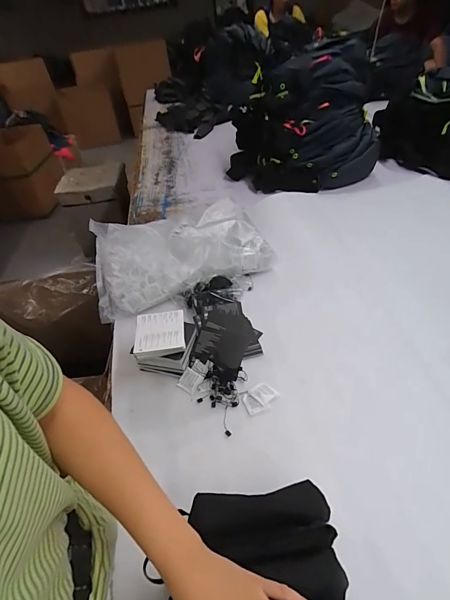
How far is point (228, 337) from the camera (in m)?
0.693
